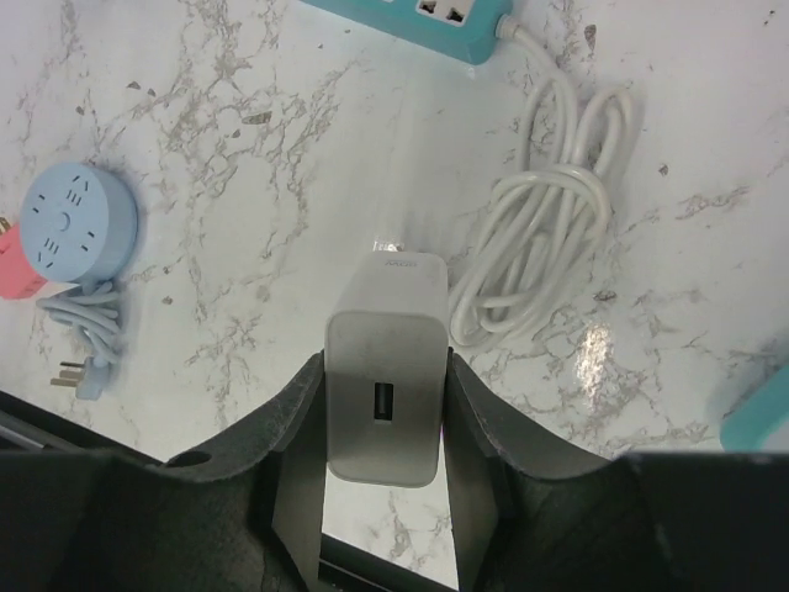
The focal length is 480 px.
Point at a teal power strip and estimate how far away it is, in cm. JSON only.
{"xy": [453, 27], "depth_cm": 29.2}
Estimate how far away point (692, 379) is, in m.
0.29
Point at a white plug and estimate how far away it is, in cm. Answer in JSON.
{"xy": [387, 336], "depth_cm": 12.1}
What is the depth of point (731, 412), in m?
0.28
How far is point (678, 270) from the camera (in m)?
0.29
